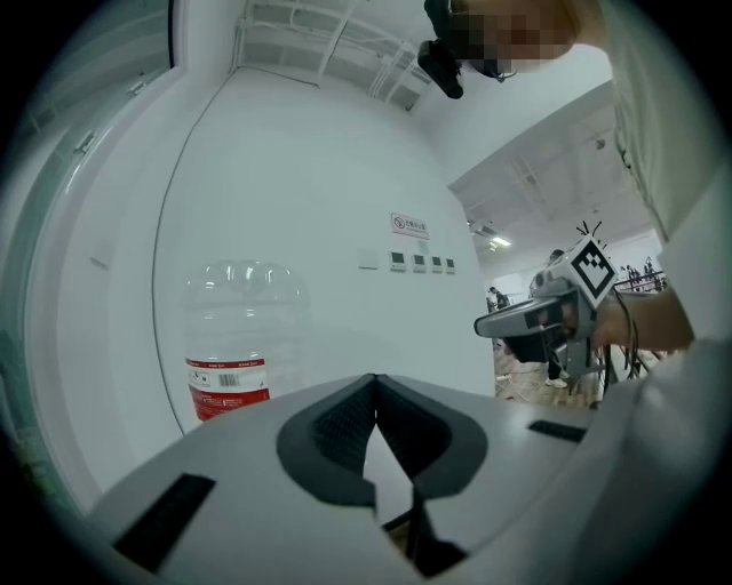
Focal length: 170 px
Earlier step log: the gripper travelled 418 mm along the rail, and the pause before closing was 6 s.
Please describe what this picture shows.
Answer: A fisheye view from a gripper shows its dark jaws in front of a white wall with a clear plastic container, while a person at the right holds a device bearing a black-and-white marker.
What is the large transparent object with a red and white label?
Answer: It is a large plastic water bottle.
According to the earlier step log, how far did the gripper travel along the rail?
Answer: The gripper travelled 418 mm along the rail.
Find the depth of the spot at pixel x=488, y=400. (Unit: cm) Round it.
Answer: about 6 cm
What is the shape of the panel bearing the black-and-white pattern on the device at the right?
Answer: The panel is square and appears tilted like a diamond.
